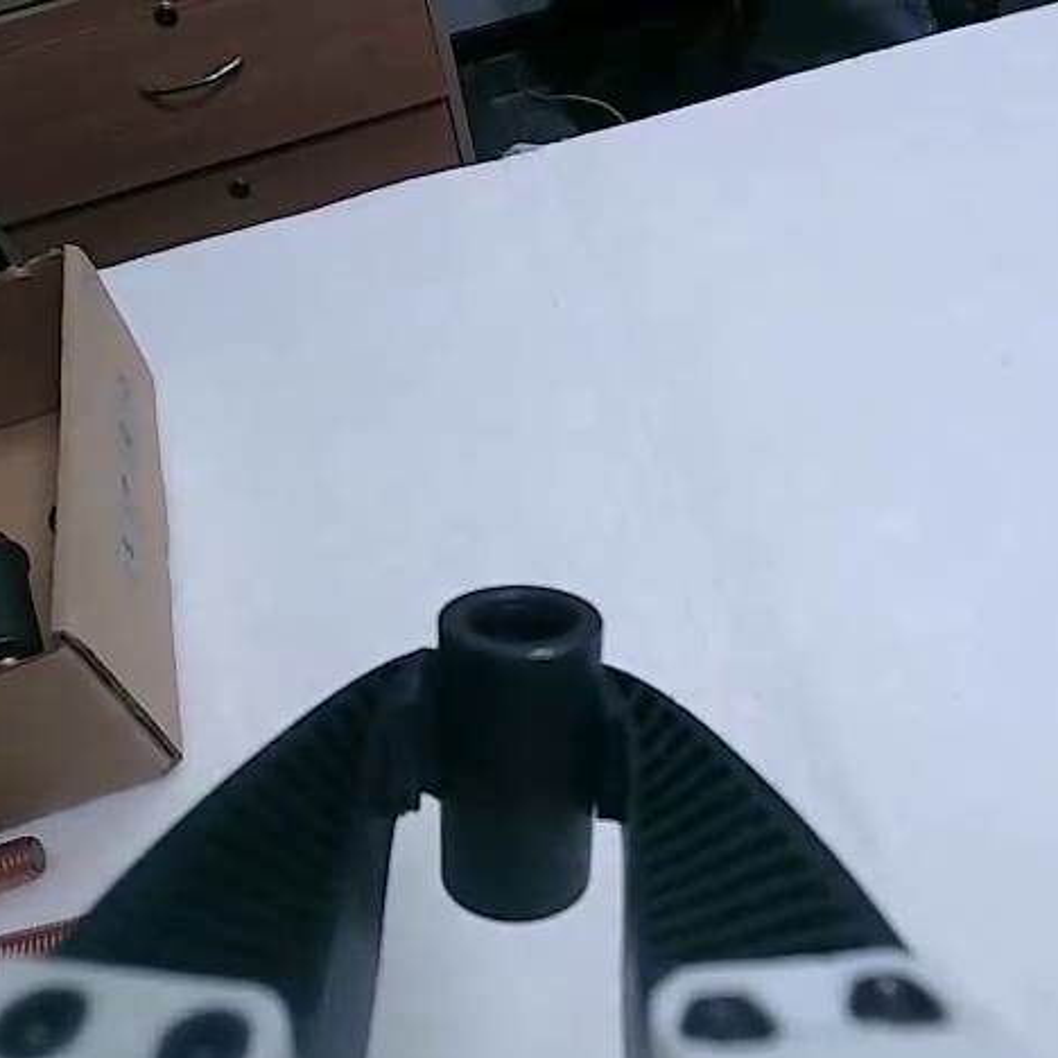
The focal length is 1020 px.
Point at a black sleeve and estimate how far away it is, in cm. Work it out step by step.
Position in the image: (521, 749)
Edges: (519, 921), (534, 587)
Size in the image = sqrt((534 - 519)**2 + (921 - 587)**2) = 334 px
Real size ~ 4.3 cm
Distance = focal length * real size / size in the image = 1020 * 4.3 / 334 = 13.1 cm
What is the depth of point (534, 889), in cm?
12.9
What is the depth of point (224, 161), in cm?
89.4
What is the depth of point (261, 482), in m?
0.278
